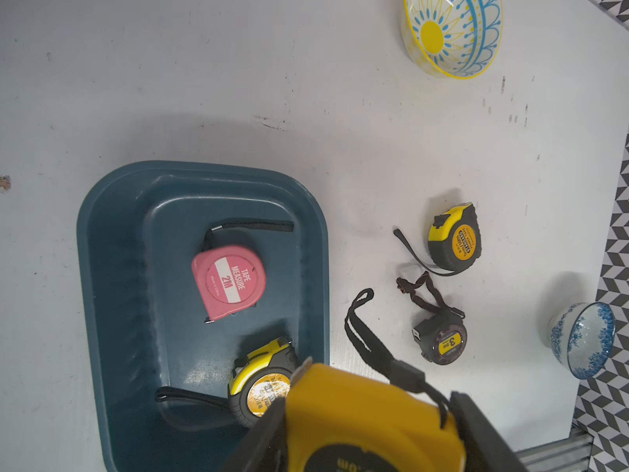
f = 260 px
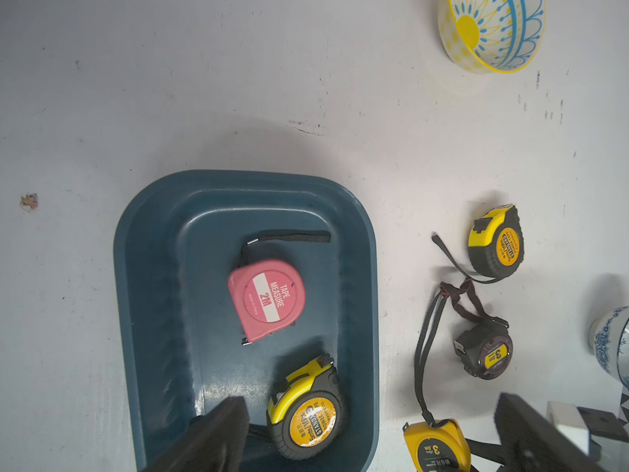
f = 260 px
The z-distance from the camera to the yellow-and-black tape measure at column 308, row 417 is 23.2 cm.
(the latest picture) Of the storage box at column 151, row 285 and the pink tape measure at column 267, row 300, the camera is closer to the storage box.
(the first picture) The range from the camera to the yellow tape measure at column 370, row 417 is 7.4 cm.
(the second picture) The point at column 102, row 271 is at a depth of 23.5 cm.
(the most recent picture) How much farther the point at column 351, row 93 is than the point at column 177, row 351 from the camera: 4.6 cm.
